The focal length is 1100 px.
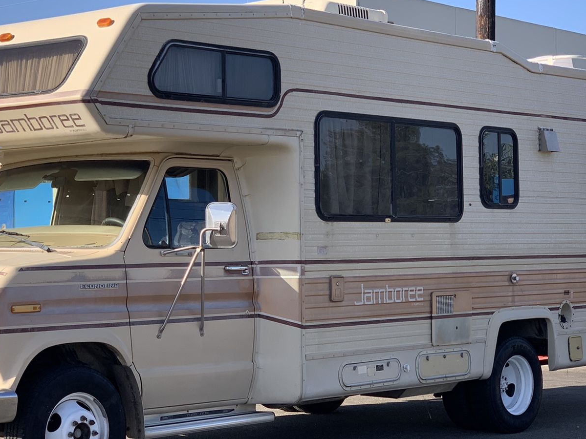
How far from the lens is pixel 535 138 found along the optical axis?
412 inches

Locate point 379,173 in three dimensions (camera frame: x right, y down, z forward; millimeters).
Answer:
(704, -375, 9002)

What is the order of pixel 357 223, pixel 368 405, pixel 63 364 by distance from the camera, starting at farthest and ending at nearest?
1. pixel 368 405
2. pixel 357 223
3. pixel 63 364

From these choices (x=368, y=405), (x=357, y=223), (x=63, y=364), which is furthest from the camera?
(x=368, y=405)

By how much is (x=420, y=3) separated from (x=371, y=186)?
17221mm

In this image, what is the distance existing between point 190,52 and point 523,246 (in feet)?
13.3

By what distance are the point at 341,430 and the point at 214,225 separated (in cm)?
356

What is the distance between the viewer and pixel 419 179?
30.6 feet

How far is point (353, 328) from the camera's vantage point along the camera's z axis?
8.62m

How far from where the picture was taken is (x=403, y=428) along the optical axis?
34.1ft

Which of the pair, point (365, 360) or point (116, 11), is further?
point (365, 360)

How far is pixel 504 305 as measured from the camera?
1004 cm

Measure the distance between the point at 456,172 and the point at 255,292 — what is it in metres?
2.42

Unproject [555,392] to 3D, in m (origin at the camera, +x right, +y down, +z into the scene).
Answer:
(3.07, 2.03, 12.99)

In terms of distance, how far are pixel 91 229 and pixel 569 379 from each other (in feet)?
27.9

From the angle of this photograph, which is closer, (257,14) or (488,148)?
(257,14)

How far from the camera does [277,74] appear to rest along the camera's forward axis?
325 inches

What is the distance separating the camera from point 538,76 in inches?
419

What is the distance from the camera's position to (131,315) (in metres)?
7.38

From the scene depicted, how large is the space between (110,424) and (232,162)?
2226mm

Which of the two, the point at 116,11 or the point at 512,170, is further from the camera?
the point at 512,170

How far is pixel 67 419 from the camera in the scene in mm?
7004

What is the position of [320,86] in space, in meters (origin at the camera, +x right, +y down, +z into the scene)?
(0.21, -1.04, 8.57)
